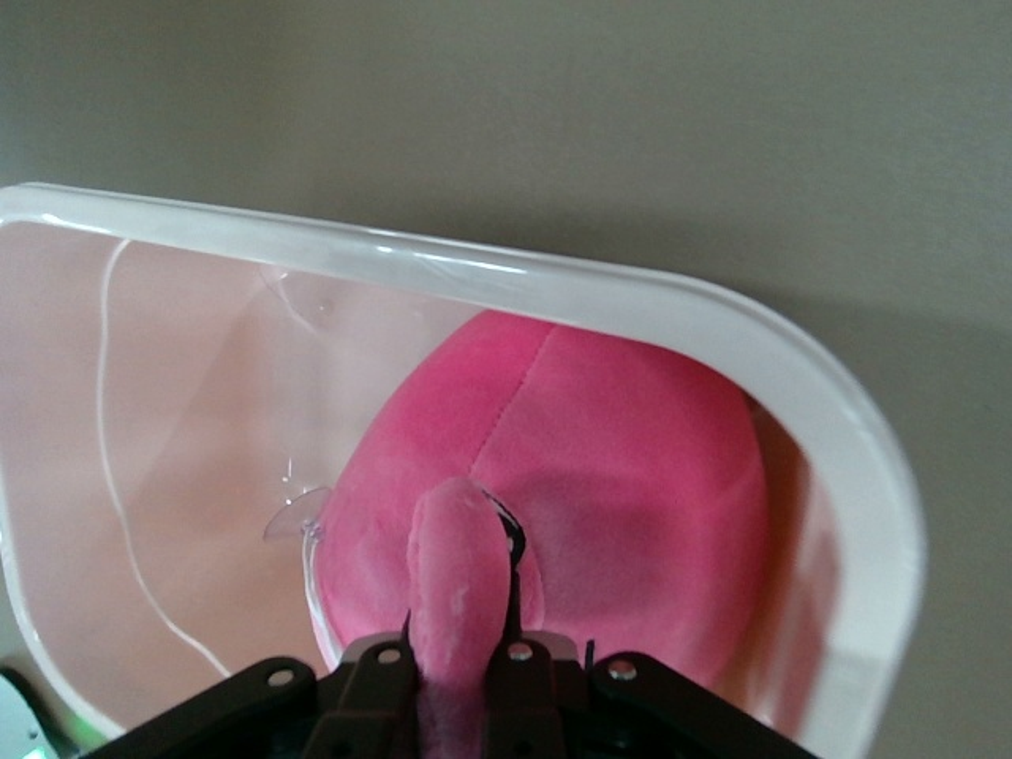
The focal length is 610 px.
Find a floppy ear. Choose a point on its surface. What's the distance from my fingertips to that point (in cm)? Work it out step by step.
Where the fingertips would meet: at (469, 604), depth ≈ 16.4 cm
Floppy ear: at (459, 546), depth ≈ 12.7 cm
Forward = object depth − fingertip depth = 12.7 − 16.4 = -3.7 cm
Right of the fingertips ≈ 0.0 cm
Down from the fingertips ≈ -2.6 cm
Total distance = √(forward² + right² + down²) = √((-3.7)² + 0.0² + (-2.6)²) = 4.5 cm
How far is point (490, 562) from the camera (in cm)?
12.6
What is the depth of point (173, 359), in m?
0.316
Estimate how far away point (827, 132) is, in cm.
22.1
